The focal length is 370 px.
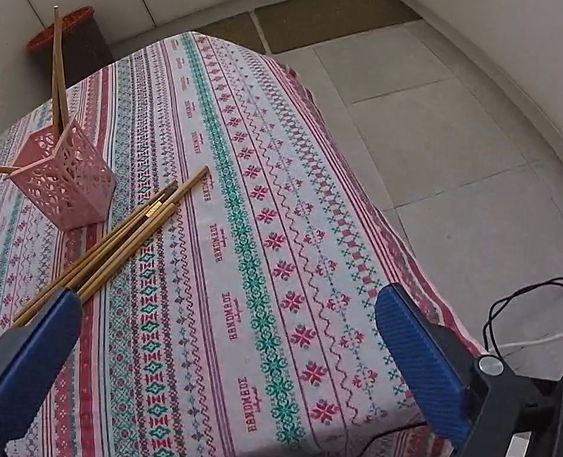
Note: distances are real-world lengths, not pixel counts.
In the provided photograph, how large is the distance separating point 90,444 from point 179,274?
17.0cm

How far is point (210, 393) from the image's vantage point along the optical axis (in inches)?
9.56

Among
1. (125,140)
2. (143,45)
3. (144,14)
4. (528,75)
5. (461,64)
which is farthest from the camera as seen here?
(143,45)

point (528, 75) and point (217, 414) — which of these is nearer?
point (217, 414)

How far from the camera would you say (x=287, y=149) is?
362 mm

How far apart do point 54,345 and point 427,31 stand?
1.12 m

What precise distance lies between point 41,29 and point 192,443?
1.43m

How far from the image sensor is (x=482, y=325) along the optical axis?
46.1 centimetres

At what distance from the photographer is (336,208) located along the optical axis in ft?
1.01

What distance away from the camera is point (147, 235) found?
335 mm

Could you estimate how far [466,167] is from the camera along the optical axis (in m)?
0.62

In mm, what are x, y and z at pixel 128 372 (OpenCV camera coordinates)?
(-119, 121, 262)

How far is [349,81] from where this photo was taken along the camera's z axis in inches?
32.58

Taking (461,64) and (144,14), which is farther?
(144,14)

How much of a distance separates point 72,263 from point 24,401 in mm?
321

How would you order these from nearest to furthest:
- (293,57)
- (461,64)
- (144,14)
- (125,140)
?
(125,140) < (461,64) < (293,57) < (144,14)

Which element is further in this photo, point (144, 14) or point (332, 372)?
point (144, 14)

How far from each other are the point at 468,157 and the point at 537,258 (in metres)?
0.24

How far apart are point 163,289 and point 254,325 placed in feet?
0.30

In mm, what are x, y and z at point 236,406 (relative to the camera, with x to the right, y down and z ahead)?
(-27, 127, 235)

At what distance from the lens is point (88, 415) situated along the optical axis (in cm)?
24.3

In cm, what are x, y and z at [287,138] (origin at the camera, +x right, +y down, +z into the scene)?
(0.7, -9.2, 37.1)

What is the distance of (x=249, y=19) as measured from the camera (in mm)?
1160
